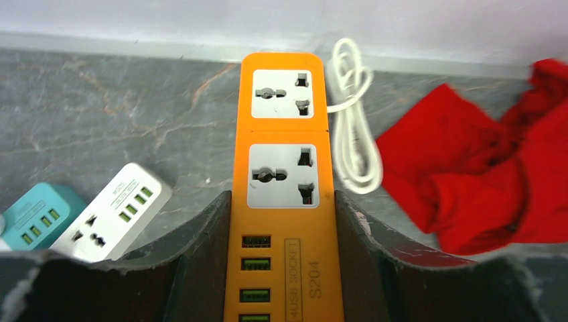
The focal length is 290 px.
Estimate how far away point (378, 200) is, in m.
0.329
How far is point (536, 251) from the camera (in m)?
0.322
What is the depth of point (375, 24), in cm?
33.2
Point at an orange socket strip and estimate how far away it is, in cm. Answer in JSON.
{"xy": [282, 288], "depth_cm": 11.8}
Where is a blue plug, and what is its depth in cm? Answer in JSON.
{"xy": [44, 211], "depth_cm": 28.1}
